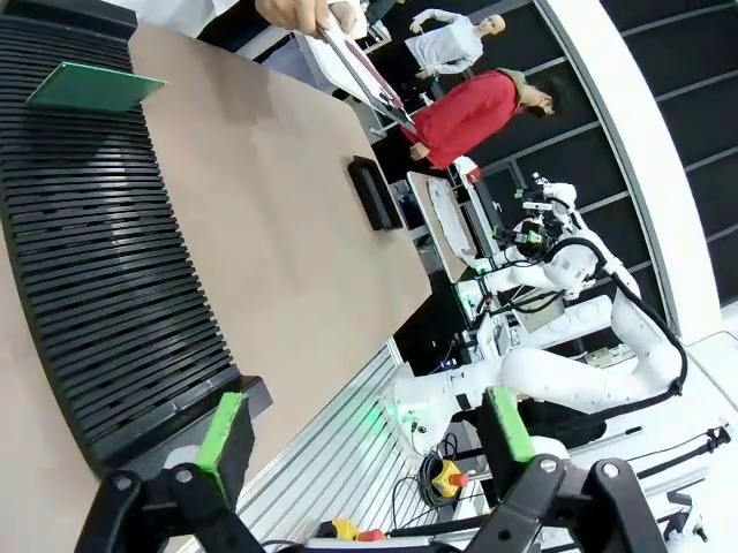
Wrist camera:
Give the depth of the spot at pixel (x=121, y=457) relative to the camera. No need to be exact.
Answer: about 24 centimetres
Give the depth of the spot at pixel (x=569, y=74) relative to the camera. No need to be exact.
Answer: about 393 centimetres
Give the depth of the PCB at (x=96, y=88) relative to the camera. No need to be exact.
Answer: about 28 centimetres
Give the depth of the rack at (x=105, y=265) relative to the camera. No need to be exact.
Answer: about 29 centimetres
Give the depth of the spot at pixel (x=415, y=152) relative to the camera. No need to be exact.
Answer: about 205 centimetres
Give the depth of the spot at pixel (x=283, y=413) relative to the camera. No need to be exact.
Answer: about 45 centimetres
